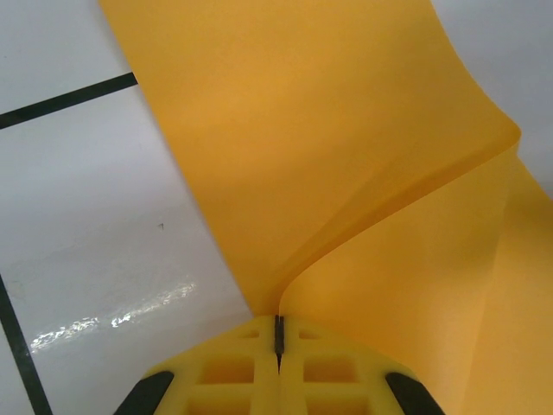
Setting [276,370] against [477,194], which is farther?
[477,194]

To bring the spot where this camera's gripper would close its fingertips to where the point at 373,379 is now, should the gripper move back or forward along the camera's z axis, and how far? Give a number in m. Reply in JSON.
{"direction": "back", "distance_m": 0.033}

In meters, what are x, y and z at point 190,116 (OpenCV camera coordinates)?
(-0.024, -0.027, 0.097)

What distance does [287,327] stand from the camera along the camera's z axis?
0.272 ft

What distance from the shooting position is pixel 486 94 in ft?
0.36

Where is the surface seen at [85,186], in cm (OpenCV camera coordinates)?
(-5.2, -0.6, 9.4)

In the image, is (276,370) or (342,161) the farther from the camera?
(342,161)

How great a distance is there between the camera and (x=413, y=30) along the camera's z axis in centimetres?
10.8

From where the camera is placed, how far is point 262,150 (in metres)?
0.10

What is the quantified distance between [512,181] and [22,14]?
0.506ft

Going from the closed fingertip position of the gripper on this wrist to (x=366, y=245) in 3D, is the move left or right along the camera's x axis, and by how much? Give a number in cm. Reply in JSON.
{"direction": "right", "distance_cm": 2.5}

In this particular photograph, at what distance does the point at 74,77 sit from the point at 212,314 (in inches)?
3.04

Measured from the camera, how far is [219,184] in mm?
97

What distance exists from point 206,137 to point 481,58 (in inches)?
3.67

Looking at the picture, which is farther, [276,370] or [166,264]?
[166,264]

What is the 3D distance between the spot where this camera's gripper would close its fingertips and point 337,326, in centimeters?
1.7

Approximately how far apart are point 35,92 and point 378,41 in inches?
4.00

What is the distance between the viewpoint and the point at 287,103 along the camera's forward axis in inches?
3.96

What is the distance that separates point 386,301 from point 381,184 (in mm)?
34

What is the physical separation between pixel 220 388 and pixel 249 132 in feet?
0.22

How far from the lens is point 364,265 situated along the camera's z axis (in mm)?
99

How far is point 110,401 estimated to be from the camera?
9.0 cm

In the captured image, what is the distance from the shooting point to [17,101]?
94 millimetres

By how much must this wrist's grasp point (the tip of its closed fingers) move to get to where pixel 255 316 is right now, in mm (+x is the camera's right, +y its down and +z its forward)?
(-7, -4, 2)

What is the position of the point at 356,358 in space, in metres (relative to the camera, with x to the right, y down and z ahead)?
(0.016, 0.030, 0.068)
